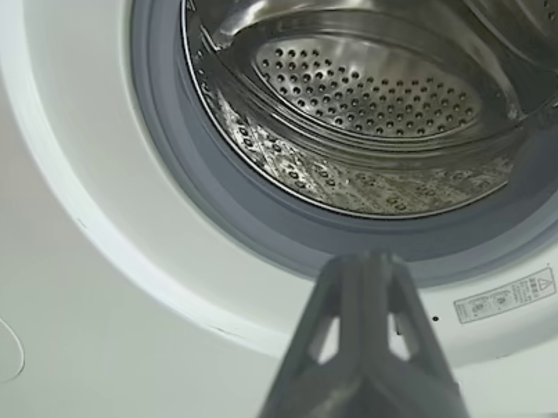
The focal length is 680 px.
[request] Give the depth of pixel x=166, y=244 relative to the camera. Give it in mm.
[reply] 552 millimetres
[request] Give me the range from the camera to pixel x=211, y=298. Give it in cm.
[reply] 57.2 centimetres
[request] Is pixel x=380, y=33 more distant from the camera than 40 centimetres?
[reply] Yep
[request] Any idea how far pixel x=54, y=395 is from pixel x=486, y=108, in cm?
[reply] 56.9 centimetres
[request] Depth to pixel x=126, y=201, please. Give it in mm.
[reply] 536 millimetres
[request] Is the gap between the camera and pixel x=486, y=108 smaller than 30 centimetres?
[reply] Nope
